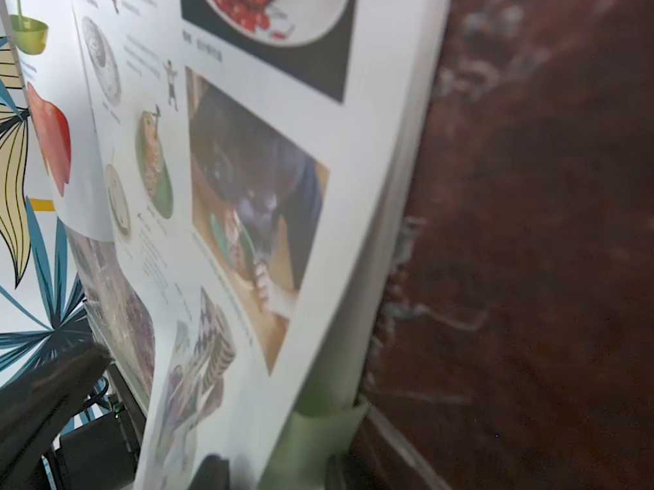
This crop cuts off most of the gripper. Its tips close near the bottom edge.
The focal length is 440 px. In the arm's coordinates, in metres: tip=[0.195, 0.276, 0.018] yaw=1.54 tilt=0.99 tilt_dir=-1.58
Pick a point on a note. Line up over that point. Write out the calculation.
Note: at (305, 439)
Going straight down, the gripper lands at: (280, 477)
Gap right in the image: about 0.006 m
Gap up in the image: about 0.015 m
Image right, in the arm's axes = (cos(yaw), sin(yaw)) = (cos(1.54), sin(1.54)) = (0.031, 1.000)
Image up, in the arm's axes = (-sin(yaw), cos(yaw)) = (-1.000, 0.031)
Move = gap right * image right + gap up * image up = 0.006 * (0.031, 1.000) + 0.015 * (-1.000, 0.031) = (-0.015, 0.006) m
Goal = tip + move = (0.195, 0.276) + (-0.015, 0.006) = (0.180, 0.282) m
Distance to move = sqrt((-0.015)^2 + 0.006^2) = 0.016 m
Lined up already (within 0.02 m)? 0.016 < 0.02, so yes
